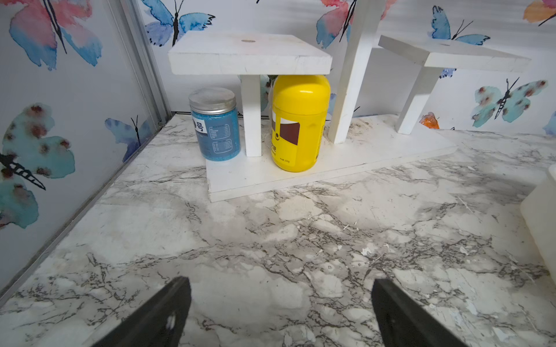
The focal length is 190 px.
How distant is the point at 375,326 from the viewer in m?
0.171

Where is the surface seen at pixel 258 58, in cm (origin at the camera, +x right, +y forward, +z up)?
(-2.0, 17.6, 10.0)

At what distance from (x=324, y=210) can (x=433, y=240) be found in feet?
0.433

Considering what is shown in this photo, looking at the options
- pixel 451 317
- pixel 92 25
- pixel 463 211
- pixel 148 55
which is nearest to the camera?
pixel 451 317

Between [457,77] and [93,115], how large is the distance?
709 mm

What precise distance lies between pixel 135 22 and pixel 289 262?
1.570 feet

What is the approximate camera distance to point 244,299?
0.180 metres

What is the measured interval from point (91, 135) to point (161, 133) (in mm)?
99

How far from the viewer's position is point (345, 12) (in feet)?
1.194

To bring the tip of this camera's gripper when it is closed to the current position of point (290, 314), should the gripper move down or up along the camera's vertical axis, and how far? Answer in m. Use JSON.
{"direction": "down", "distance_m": 0.064}

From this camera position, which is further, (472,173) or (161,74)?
(161,74)

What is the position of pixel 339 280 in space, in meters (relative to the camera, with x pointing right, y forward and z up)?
(0.059, 0.196, -0.098)

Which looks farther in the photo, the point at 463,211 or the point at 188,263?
the point at 463,211

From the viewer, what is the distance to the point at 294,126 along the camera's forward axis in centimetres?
23.7

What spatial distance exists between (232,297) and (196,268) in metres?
0.048

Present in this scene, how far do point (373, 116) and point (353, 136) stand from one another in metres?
0.116

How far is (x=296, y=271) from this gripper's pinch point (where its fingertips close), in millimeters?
114

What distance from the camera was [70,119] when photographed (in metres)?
0.286

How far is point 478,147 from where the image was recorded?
40.0 cm

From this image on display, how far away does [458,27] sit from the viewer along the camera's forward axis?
374mm

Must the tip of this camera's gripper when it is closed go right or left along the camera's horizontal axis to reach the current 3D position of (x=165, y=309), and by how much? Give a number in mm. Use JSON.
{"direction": "left", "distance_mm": 45}

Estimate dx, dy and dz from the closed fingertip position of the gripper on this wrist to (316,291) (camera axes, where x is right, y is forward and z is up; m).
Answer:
(0.034, 0.093, -0.053)

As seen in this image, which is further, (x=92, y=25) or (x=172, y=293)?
(x=92, y=25)

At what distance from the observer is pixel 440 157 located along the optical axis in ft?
1.191

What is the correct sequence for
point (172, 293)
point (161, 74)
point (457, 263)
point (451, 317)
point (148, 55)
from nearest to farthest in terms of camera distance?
point (172, 293), point (451, 317), point (457, 263), point (148, 55), point (161, 74)

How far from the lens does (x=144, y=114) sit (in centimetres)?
43.0

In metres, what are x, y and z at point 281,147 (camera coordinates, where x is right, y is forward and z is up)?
(0.001, 0.264, 0.037)
